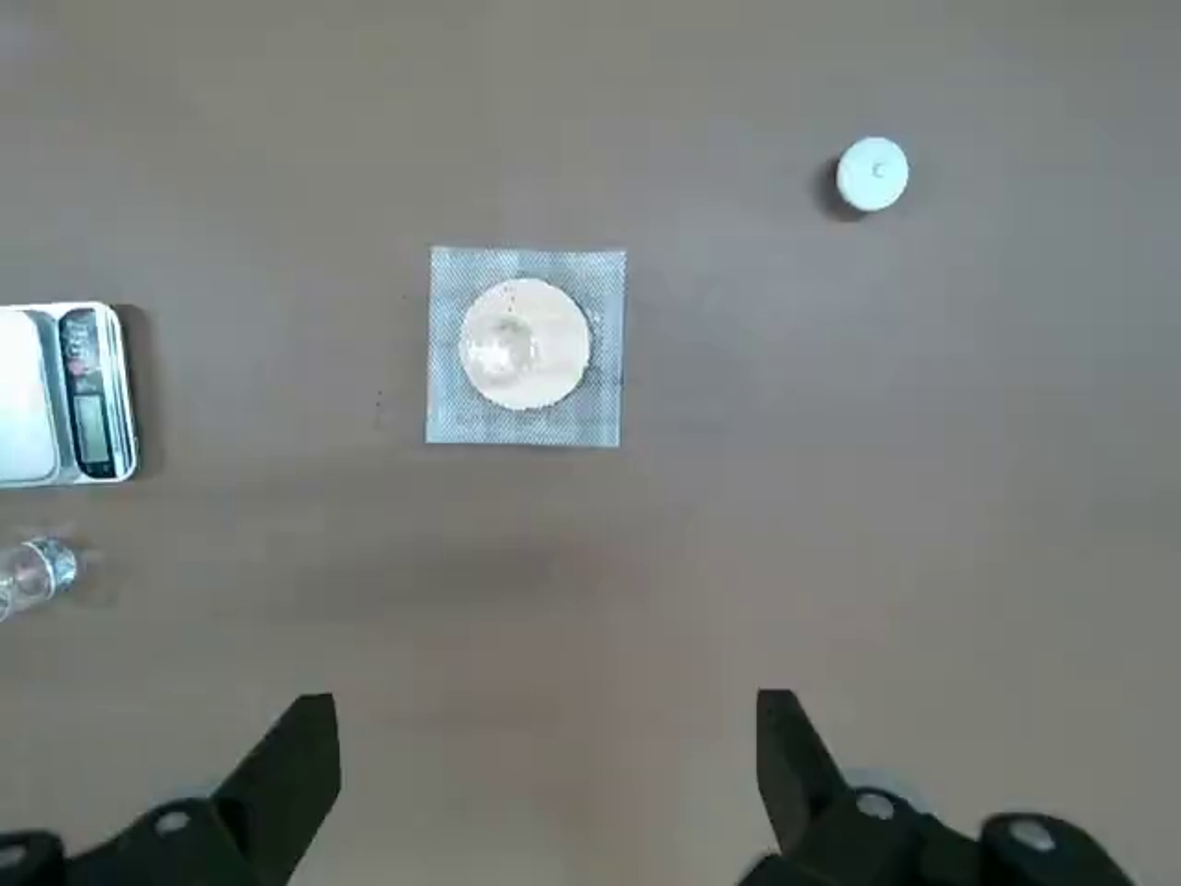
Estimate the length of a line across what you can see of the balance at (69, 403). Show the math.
Real size ≈ 14.9 cm
Edges: (69, 303), (69, 484)
Size in the image = 484 − 303 = 181 px
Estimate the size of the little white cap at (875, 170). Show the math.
Real size ≈ 5.3 cm
Edges: (846, 200), (900, 147)
Size in the image = √((900 − 846)² + (200 − 147)²) = 76 px
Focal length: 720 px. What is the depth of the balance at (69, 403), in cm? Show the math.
Depth = focal length × real size ÷ size in the image = 720 × 14.9 ÷ 181 = 59.3 cm
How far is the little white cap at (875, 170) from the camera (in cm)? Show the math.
Depth = focal length × real size ÷ size in the image = 720 × 5.3 ÷ 76 = 50.2 cm
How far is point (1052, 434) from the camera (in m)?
0.575
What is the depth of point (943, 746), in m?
0.610
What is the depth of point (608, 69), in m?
0.557
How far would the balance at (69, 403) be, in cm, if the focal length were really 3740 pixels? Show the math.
Depth = focal length × real size ÷ size in the image = 3740 × 14.9 ÷ 181 = 307.9 cm
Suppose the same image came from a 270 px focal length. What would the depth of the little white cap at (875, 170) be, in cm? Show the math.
Depth = focal length × real size ÷ size in the image = 270 × 5.3 ÷ 76 = 18.8 cm
